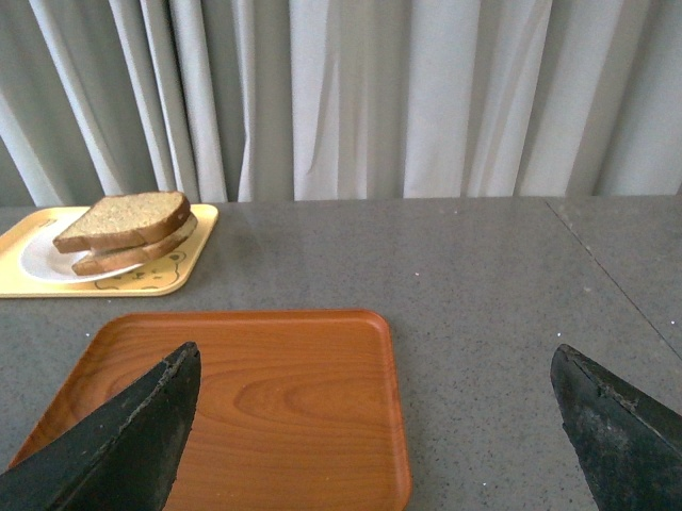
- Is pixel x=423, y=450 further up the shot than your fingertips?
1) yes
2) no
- 2
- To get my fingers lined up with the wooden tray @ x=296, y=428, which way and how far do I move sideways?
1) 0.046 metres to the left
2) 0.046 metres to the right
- 1
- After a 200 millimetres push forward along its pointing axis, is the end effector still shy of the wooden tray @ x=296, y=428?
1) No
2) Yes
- 1
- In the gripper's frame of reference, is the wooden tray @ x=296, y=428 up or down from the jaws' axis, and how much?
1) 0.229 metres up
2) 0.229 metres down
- 2
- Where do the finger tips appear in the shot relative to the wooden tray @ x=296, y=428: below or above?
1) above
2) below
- 1
